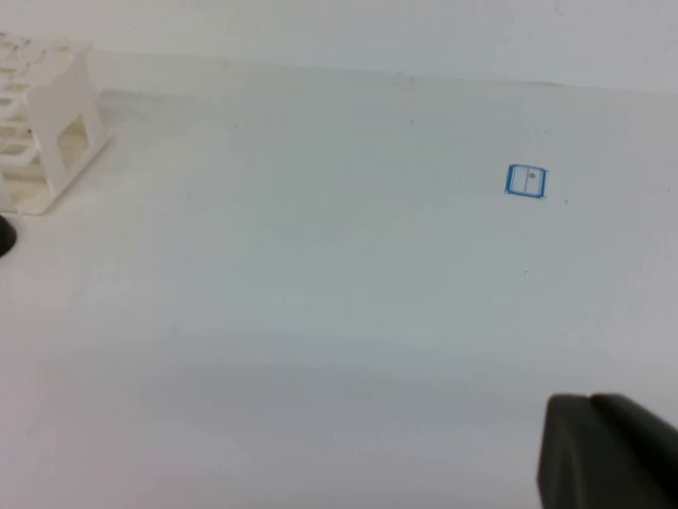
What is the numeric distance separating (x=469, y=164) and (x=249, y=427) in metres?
0.270

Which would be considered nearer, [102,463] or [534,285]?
[102,463]

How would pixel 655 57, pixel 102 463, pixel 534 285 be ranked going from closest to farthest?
pixel 102 463 → pixel 534 285 → pixel 655 57

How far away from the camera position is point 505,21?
21.55 inches

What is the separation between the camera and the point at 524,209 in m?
0.436

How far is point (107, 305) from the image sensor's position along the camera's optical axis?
35.8 centimetres

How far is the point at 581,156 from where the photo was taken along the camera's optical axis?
1.598 ft

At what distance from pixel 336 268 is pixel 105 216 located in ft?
0.514

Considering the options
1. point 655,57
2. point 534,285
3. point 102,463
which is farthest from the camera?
point 655,57

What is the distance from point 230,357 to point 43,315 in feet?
0.355

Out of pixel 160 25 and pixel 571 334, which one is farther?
pixel 160 25

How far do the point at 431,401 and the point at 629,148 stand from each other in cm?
30.0

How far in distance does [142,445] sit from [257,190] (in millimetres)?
205

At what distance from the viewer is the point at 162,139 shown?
1.605 ft

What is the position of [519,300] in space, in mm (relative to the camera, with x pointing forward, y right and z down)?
(369, 109, 22)

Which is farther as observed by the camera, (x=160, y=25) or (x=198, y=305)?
(x=160, y=25)

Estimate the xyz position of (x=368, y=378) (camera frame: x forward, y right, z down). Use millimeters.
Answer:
(324, 19, 59)

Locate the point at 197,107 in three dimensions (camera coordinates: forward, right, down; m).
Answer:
(0.526, -0.109, -0.127)

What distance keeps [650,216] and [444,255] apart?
5.96 inches

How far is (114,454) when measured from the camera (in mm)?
290

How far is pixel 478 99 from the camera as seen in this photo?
54.9cm

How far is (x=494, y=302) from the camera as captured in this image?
36.7cm

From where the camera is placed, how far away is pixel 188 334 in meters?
0.343
